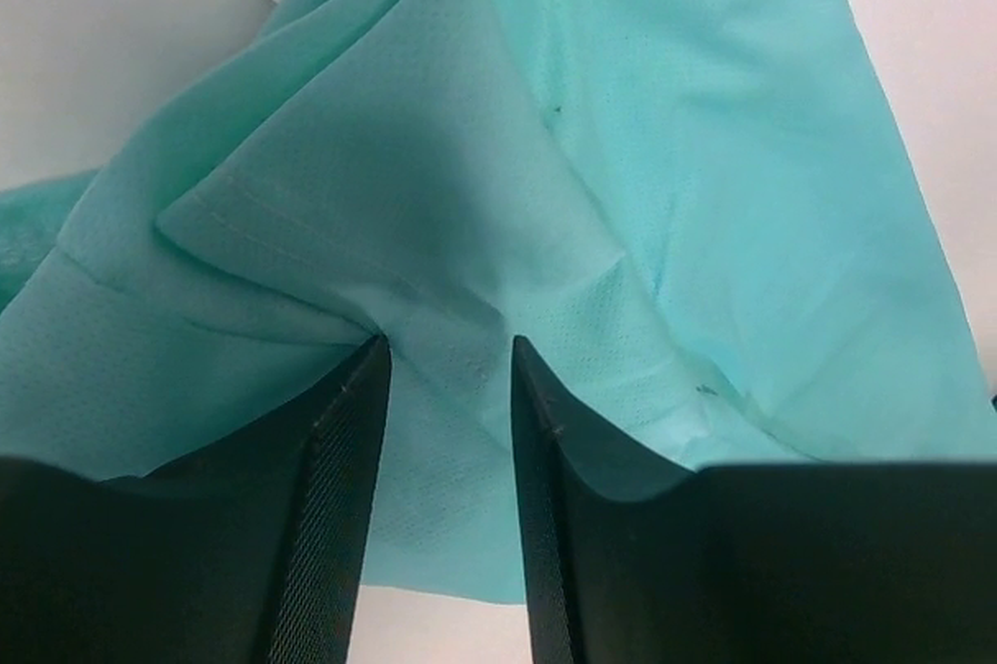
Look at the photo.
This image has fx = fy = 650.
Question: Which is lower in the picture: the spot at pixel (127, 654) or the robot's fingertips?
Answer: the spot at pixel (127, 654)

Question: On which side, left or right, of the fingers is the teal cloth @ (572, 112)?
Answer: right

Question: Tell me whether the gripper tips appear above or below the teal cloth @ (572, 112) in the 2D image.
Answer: below

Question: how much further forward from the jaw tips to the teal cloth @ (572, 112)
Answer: 4.5 cm

